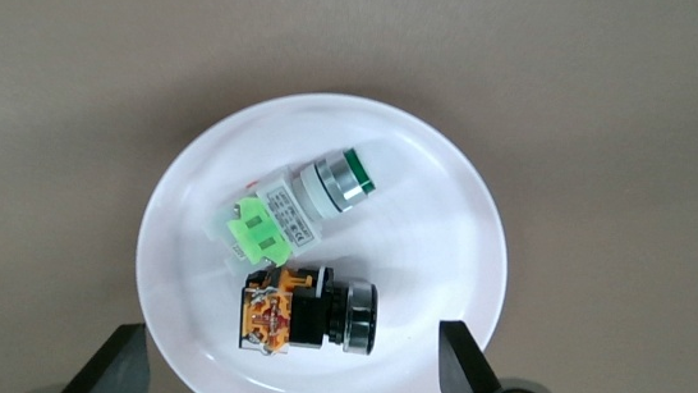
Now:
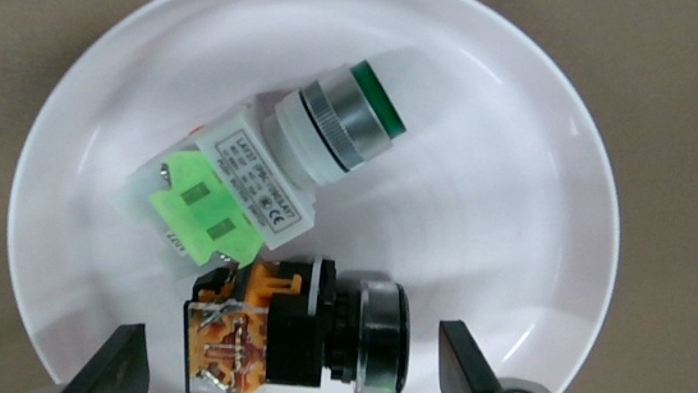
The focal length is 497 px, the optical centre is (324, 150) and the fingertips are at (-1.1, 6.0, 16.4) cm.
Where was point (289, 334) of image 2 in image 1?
[304, 308]
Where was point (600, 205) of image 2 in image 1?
[495, 241]
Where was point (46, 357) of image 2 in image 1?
[149, 322]
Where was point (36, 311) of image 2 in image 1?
[148, 293]
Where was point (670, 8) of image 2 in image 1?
[536, 119]
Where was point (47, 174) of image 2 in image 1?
[161, 211]
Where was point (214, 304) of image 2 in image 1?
[259, 289]
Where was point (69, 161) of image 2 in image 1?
[173, 203]
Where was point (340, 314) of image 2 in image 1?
[335, 299]
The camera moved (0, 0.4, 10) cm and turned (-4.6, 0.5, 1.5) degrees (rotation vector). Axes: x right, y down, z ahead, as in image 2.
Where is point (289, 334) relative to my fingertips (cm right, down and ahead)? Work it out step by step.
In image 1: (304, 308)
Lens distortion: small
Without the rotation = (304, 308) rotated by (4.6, -0.5, -1.5) degrees = (304, 266)
Parallax in y = 266 - 334 = -68 px
Pixels from centre = 266 - 150 = 116 px
Depth = (focal length * move down - pixels from centre * move ahead) / parallax = (497 * 0.4 - 116 * 10) / (-68) = (198.8 - 1160) / (-68) = -961.2 / (-68) = 14.1 cm
Right of the camera = (x - centre x) * depth / focal length = (289 - 324) * 14.1 / 497 = -1.0 cm
Down from the camera = (y - centre y) * depth / focal length = (334 - 150) * 14.1 / 497 = 5.2 cm
From the fingertips = (right, down, depth) - fingertips = (-1.0, 5.2, 14.1) - (-1.1, 6.0, 16.4) = (0.1, -0.8, -2.3) cm
Would closing now pinch that exact spot? yes
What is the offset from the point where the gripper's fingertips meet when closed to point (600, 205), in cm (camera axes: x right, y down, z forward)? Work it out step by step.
In image 1: (495, 241)
Lens distortion: small
Without the rotation = (495, 241) rotated by (4.6, -0.5, -1.5) degrees = (490, 196)
Parallax in x = 490 - 600 = -110 px
Pixels from centre = 490 - 324 = 166 px
Depth = (focal length * move right - pixels from centre * move ahead) / parallax = (497 * 0 - 166 * 10) / (-110) = (0 - 1660) / (-110) = -1660 / (-110) = 15.1 cm
Right of the camera = (x - centre x) * depth / focal length = (600 - 324) * 15.1 / 497 = 8.4 cm
Down from the camera = (y - centre y) * depth / focal length = (205 - 150) * 15.1 / 497 = 1.7 cm
From the fingertips = (right, down, depth) - fingertips = (8.4, 1.7, 15.1) - (-1.1, 6.0, 16.4) = (9.5, -4.3, -1.3) cm
Would closing now pinch that exact spot? no
